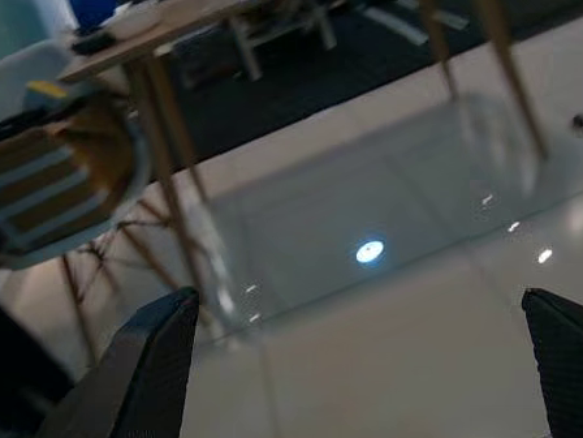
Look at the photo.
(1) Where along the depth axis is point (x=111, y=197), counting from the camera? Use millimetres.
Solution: 1142 mm.
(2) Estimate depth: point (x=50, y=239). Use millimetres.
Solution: 1126 mm from the camera.
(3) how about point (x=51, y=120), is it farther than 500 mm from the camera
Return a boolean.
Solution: true
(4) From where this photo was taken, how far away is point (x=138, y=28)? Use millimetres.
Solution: Somewhere near 1183 mm.
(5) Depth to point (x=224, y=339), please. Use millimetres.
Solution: The camera is 1273 mm from point (x=224, y=339).
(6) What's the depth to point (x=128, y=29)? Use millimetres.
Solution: 1183 mm.
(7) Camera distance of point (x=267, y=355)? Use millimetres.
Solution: It's about 1176 mm away.
